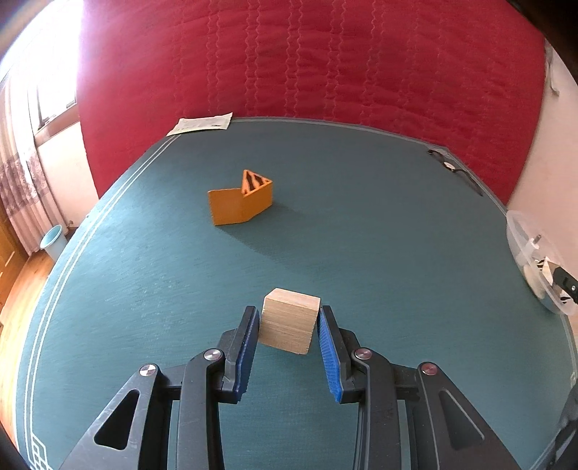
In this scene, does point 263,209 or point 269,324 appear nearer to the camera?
point 269,324

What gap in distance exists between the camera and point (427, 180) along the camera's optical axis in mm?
322

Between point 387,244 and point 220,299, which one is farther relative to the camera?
point 387,244

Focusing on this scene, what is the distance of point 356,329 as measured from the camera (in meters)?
0.149

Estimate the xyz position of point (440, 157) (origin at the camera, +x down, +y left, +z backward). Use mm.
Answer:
(-230, -353, -406)

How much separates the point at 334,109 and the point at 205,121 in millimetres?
318

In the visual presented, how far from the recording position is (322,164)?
31.3 cm

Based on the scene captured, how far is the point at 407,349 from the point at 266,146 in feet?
1.148

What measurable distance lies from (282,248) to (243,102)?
1.538 feet

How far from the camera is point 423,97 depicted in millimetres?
414

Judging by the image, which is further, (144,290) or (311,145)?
(311,145)

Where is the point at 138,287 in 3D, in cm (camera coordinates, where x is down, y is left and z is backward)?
(2.8, 13.0, -15.7)

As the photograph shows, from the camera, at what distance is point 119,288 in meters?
0.153

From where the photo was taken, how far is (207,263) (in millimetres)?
179

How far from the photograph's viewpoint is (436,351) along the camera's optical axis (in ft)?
0.443

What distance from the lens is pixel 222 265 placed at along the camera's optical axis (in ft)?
0.588

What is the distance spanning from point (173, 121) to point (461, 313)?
703 mm

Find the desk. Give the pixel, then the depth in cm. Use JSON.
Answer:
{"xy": [379, 224], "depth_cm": 22.8}

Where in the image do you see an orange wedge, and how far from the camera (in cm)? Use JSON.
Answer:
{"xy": [240, 202], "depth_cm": 19.7}
